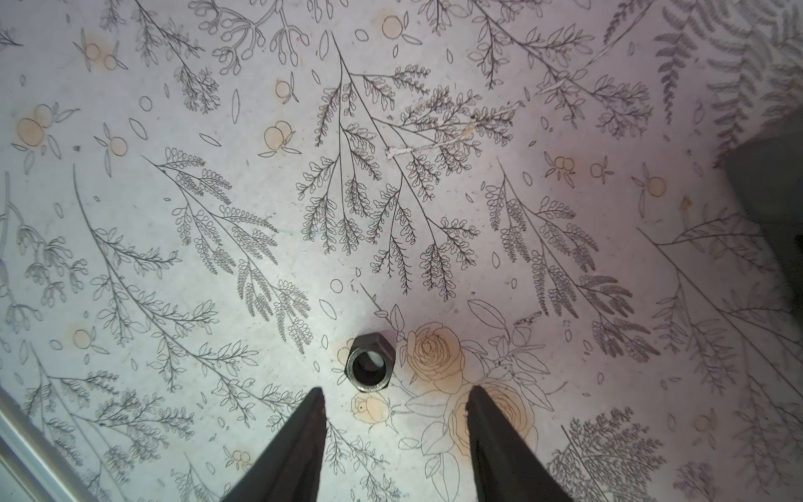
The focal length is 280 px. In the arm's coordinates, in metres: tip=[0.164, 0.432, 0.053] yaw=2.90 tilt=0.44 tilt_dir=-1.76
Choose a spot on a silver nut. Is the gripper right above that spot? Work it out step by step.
Silver nut: pixel (372, 354)
Going straight down, the gripper lands at: (395, 365)
Error right in the picture ~ -0.011 m
Error up in the picture ~ 0.002 m
Picture right, in the arm's axes = (cos(yaw), sin(yaw)) = (cos(2.90), sin(2.90)) = (-0.971, 0.239)
Picture up, in the arm's axes = (-sin(yaw), cos(yaw)) = (-0.239, -0.971)
Move = error right * picture right + error up * picture up = -0.011 * (-0.971, 0.239) + 0.002 * (-0.239, -0.971) = (0.010, -0.005) m
Target = tip + move = (0.164, 0.432) + (0.010, -0.005) = (0.174, 0.427) m
Length of the move = sqrt(0.010**2 + (-0.005)**2) = 0.011 m
Lined up (within 0.02 m)? 0.011 < 0.02, so yes
